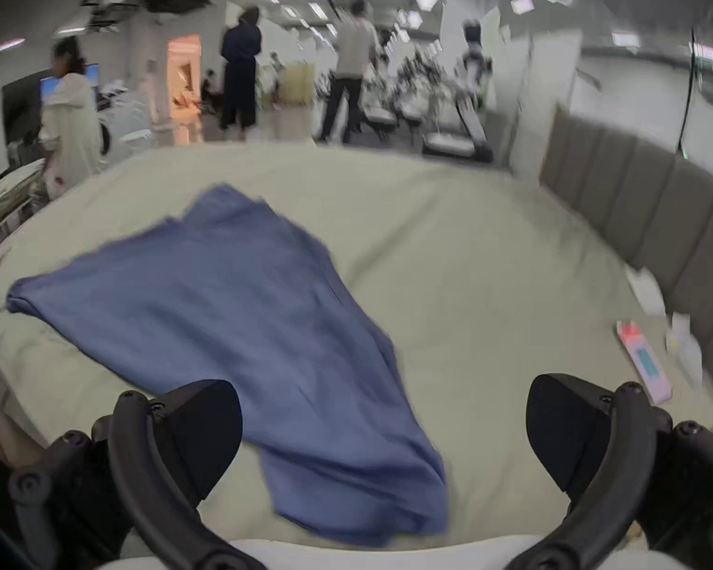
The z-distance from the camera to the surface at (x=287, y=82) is 568.9 centimeters.
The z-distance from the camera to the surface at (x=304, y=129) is 356.4 centimeters.
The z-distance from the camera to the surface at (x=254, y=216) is 46.3 centimeters.
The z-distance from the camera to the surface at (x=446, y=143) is 217.4 centimeters.
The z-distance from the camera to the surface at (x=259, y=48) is 171.9 centimeters.
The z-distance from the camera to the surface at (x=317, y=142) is 291.6 centimeters.
